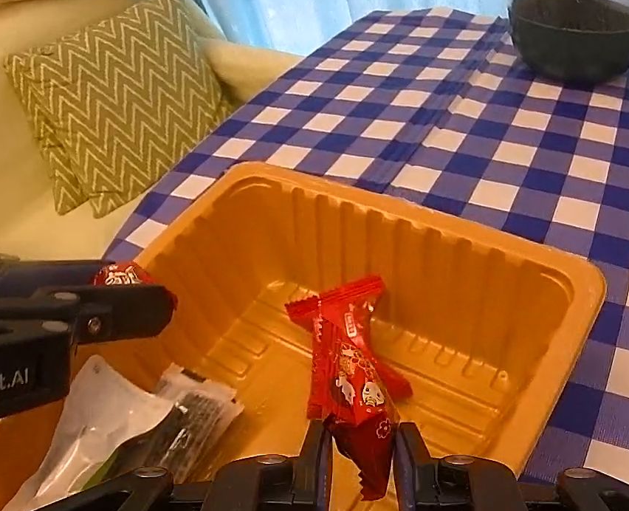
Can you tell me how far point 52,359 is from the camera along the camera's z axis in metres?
0.121

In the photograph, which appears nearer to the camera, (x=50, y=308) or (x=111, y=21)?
(x=50, y=308)

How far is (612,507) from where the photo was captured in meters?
0.072

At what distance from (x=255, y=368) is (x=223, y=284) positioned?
52 mm

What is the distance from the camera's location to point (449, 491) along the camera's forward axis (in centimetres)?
9.0

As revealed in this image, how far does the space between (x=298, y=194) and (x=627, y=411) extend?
201mm

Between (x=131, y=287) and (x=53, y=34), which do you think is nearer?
(x=131, y=287)

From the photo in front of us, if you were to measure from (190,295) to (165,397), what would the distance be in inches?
2.34

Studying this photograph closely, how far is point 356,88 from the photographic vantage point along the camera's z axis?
0.497m

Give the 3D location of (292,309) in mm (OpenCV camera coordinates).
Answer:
(-11, 28, 283)

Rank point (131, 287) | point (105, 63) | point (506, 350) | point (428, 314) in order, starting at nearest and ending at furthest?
point (131, 287), point (506, 350), point (428, 314), point (105, 63)

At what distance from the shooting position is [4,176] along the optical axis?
3.512ft

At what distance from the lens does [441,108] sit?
440mm

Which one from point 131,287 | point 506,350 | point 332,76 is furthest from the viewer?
point 332,76

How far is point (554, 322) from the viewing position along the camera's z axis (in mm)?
220

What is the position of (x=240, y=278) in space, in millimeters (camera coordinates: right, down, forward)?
(-43, 13, 319)

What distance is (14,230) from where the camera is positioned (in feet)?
3.585

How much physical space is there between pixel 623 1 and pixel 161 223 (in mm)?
428

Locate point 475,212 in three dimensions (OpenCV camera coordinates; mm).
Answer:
(100, -28, 338)

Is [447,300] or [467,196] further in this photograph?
[467,196]

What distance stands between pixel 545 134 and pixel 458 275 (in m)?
0.206

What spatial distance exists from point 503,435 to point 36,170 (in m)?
1.198

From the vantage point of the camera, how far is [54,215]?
1.095 m
